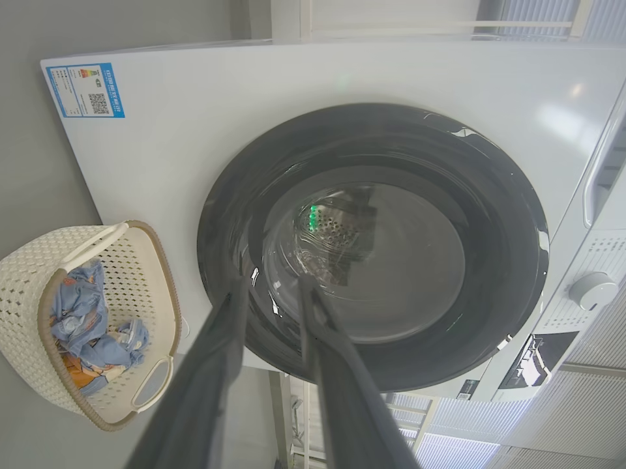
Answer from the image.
Of the spot at pixel x=188, y=333 and the spot at pixel x=581, y=280, the camera is farther from the spot at pixel x=188, y=333.
The camera's distance to the spot at pixel x=171, y=83 comes out to 364 mm.
Seen from the camera, the spot at pixel x=546, y=254 lies at a depth of 395 mm.
The 3D distance between the spot at pixel x=188, y=333 and the spot at pixel x=34, y=147 comes to 412 mm.
The spot at pixel x=447, y=294 sits 497 mm from the camera.
From the viewpoint of this photo, the spot at pixel x=408, y=170 is 390 mm away.
Seen from the camera, the spot at pixel x=34, y=147 lies at a depth of 393 mm.
